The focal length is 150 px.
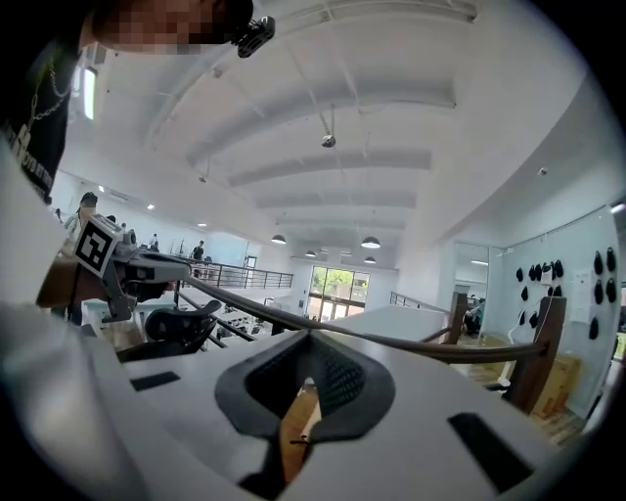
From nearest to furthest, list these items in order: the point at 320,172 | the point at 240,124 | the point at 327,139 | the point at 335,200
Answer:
the point at 327,139, the point at 240,124, the point at 320,172, the point at 335,200

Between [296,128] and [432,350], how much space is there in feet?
10.333

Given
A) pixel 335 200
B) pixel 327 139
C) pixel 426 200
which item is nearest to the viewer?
pixel 327 139

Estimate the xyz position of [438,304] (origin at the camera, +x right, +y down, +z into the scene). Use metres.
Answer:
(2.344, 1.031, 2.198)

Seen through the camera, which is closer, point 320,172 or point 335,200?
point 320,172

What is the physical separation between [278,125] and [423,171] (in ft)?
9.588

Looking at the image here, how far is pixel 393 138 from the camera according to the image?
1984 millimetres

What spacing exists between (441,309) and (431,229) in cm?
154.4

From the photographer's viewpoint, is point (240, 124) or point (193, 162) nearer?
point (240, 124)

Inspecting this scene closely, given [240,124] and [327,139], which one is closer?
[327,139]

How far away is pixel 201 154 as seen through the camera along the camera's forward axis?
8.526ft

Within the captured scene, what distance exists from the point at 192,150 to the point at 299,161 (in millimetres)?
2576

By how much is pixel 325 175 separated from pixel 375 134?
1587 millimetres

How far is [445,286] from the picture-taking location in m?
2.207

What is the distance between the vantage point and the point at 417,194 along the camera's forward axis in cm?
328.4

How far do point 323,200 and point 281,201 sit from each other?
1508 millimetres

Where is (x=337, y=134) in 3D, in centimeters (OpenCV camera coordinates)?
(41.6, -201.1, 217.1)

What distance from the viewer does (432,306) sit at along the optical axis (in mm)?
2341

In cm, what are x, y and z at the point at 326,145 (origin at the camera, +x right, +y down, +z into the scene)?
(14.9, -128.3, 158.5)

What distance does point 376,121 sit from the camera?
1.743 meters

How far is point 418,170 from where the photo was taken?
97.42 inches

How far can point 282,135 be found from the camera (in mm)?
2327

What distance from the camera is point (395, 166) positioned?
2465 mm
